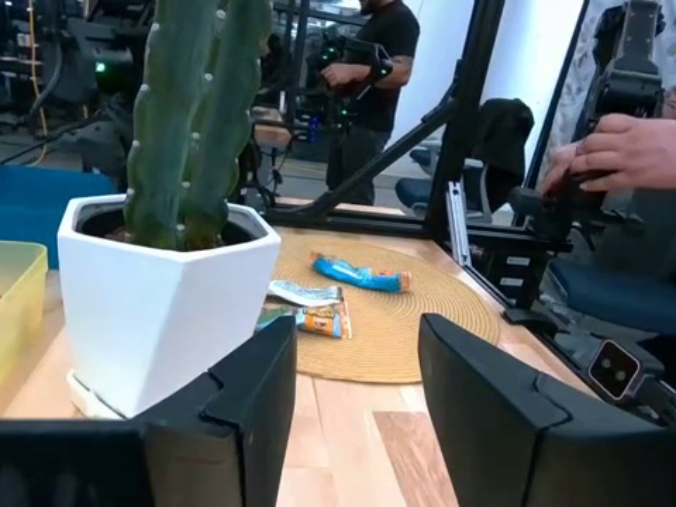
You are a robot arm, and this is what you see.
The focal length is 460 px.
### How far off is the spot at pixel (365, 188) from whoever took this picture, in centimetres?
89.9 cm

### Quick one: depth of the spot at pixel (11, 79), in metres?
3.557 m

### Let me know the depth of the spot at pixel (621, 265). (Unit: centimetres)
213.6 cm

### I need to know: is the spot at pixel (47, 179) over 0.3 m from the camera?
yes

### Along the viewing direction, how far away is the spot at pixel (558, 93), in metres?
3.104 m

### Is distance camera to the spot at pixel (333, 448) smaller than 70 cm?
yes

